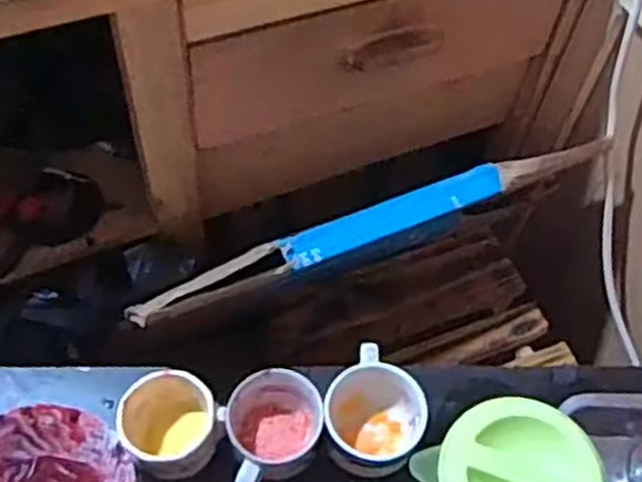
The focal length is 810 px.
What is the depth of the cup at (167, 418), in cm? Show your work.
Edges: (167, 369), (167, 481)
Real size ≈ 9.3 cm
Apparent size = 481 - 369 = 112 px
Distance = focal length * real size / apparent size = 810 * 9.3 / 112 = 67.3 cm
